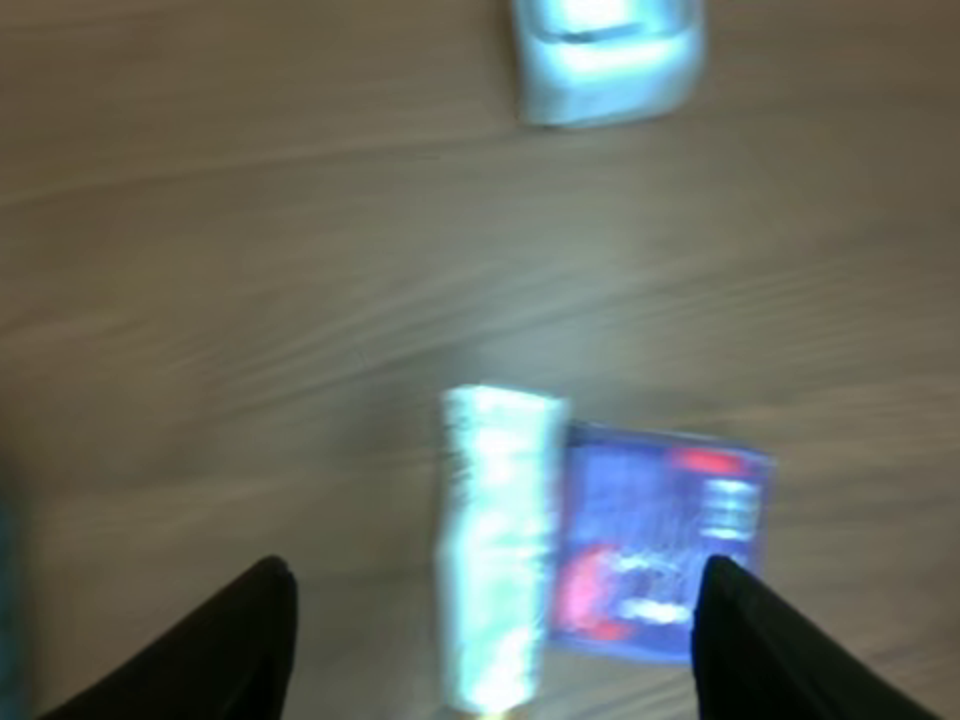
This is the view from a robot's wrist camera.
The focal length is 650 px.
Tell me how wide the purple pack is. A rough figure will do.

12 centimeters.

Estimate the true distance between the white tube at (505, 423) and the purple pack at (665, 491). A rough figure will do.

10 centimeters.

